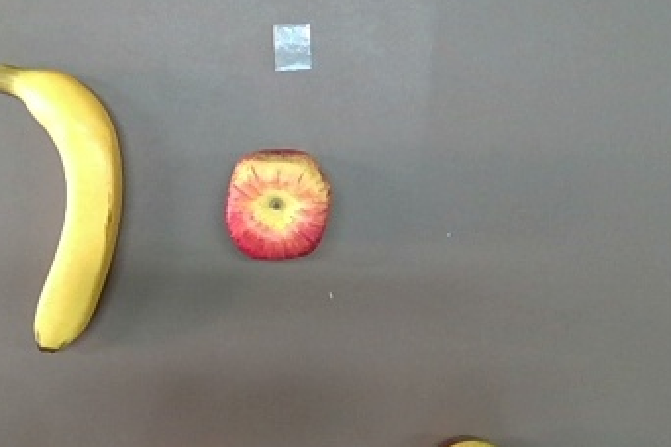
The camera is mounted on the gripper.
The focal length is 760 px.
Which way across the photo must the long curved yellow banana be dragged so that it reaches the apple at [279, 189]? Answer right or left. Answer in JSON.
=> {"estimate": "right"}
Say whether the long curved yellow banana appears up or down from the apple in the image. Answer in JSON.
=> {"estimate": "up"}
width of the apple more than 5 cm? Answer in JSON.
=> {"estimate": true}
